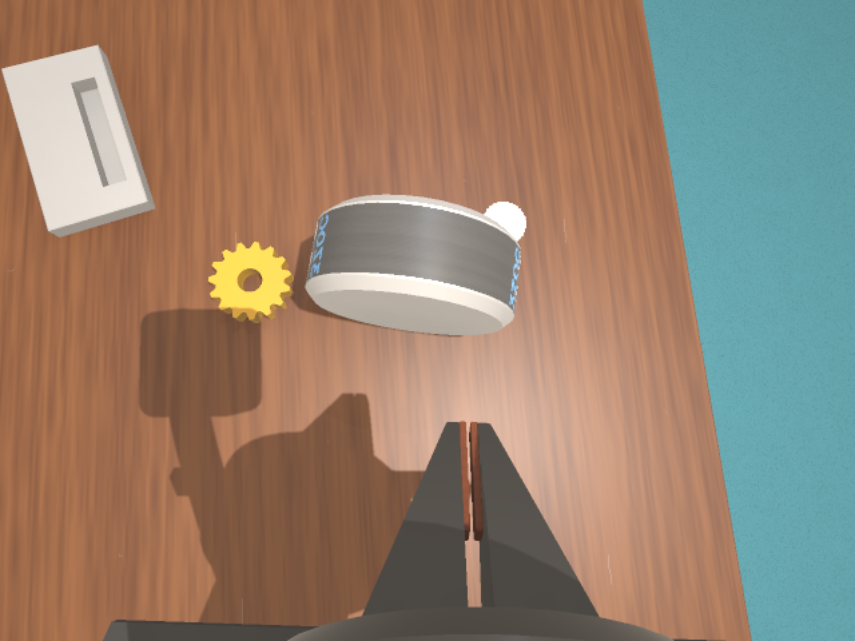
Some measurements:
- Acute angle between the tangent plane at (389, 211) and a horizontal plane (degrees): 19
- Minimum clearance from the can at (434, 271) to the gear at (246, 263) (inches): 0.9
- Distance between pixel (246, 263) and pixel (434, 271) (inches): 4.4
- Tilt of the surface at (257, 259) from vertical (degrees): 90
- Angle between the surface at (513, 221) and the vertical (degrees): 90
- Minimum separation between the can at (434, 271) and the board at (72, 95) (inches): 3.6
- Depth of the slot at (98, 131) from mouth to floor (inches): 0.3
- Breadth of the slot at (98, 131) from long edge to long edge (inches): 0.4
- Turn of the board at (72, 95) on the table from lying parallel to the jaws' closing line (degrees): 67
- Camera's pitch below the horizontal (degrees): 79
